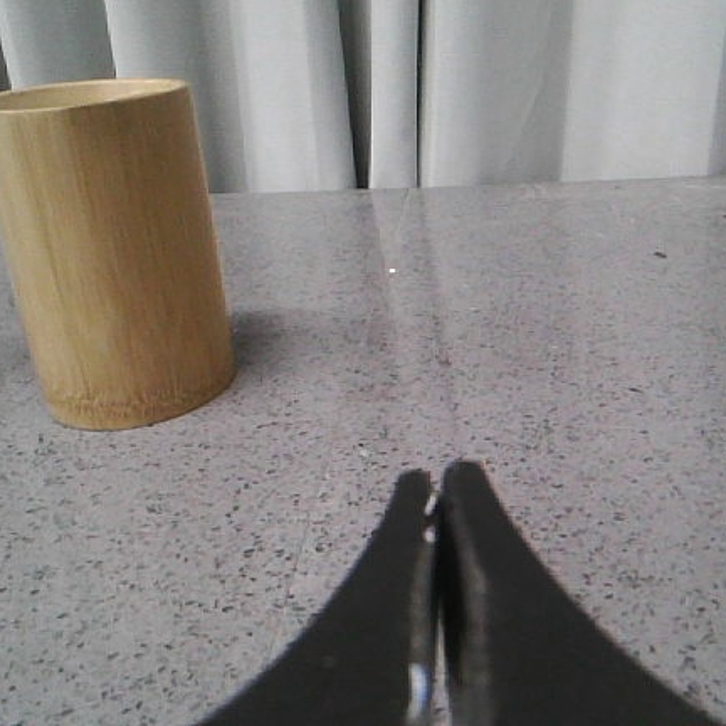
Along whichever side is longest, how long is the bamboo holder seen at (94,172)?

roughly 14.8 cm

